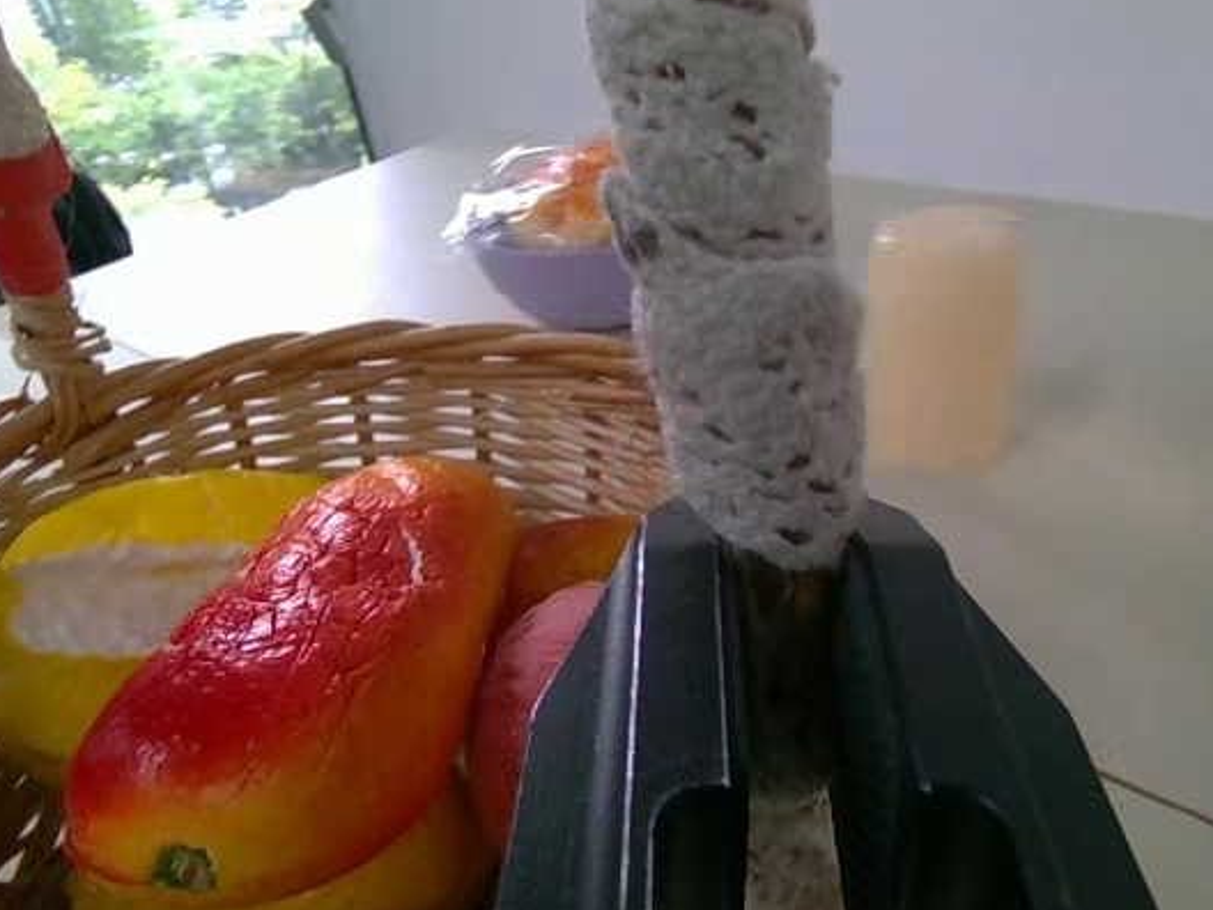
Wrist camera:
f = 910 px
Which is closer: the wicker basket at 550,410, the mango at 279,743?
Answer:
mango
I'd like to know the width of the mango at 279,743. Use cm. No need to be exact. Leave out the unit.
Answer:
5
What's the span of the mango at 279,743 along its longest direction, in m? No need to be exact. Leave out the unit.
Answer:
0.10
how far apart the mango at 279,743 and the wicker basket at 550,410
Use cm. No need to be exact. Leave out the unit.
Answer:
12
